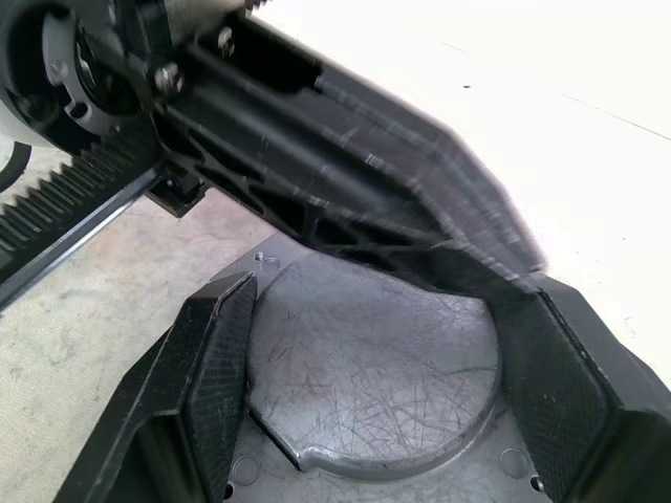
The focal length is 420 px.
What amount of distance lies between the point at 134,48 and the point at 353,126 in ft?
0.122

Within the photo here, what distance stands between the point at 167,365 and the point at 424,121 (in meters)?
0.057

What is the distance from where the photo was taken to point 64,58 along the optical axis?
0.085 meters

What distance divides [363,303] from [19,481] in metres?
0.108

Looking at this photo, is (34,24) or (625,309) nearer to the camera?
(34,24)

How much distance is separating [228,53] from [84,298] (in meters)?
0.119

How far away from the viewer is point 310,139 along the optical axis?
0.224 feet

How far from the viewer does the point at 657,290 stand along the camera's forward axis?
0.136m

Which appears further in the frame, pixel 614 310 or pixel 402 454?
pixel 614 310

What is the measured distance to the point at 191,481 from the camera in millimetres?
62

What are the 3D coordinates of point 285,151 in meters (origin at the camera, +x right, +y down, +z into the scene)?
(-0.007, -0.016, 0.068)

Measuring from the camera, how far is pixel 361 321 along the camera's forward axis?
9.5 cm

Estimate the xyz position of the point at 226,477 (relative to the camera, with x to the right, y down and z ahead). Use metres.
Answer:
(-0.018, 0.039, 0.071)

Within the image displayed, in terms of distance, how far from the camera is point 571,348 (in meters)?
0.064

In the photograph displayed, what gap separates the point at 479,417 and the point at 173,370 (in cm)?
5.8

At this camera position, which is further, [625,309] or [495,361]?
[625,309]

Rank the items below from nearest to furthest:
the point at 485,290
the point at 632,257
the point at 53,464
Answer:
the point at 485,290, the point at 53,464, the point at 632,257

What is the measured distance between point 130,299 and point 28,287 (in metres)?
0.080

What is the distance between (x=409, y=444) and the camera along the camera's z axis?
0.078 meters

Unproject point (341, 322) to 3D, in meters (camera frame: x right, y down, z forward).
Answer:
(0.003, 0.016, 0.095)

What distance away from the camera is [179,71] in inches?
2.78

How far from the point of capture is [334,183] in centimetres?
6.6

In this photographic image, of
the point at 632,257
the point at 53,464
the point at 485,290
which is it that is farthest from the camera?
the point at 632,257
